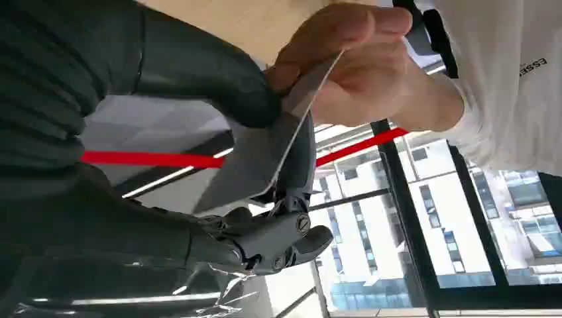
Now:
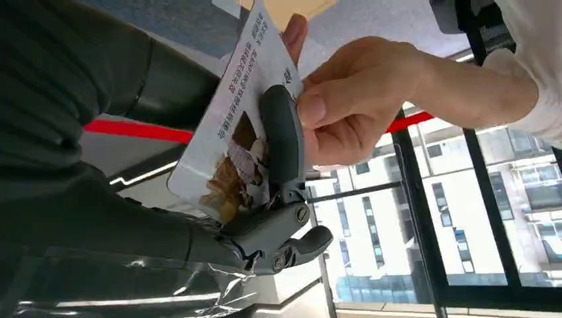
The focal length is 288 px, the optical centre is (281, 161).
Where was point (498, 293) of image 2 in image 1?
[487, 294]
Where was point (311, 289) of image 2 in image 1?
[306, 300]
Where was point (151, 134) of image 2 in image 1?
[140, 160]
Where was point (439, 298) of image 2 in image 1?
[431, 301]
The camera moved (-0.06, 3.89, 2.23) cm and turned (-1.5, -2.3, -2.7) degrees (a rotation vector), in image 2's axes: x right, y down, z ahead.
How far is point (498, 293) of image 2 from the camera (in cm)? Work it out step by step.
In image 1: (487, 294)
Lens distortion: small
With the camera's turn undone = (487, 294) rotated by (1.5, 2.3, 2.7) degrees = (496, 299)
Disparity in y = 299 - 293 = 6 px, too small to triangulate
Depth by eye ≈ 258.8 cm
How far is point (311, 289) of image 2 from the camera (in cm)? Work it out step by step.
In image 1: (306, 300)
Lens distortion: small
With the camera's turn undone = (306, 300) rotated by (1.5, 2.3, 2.7) degrees = (311, 293)
Disparity in y = 293 - 289 = 4 px, too small to triangulate
Depth by eye ≈ 369.9 cm
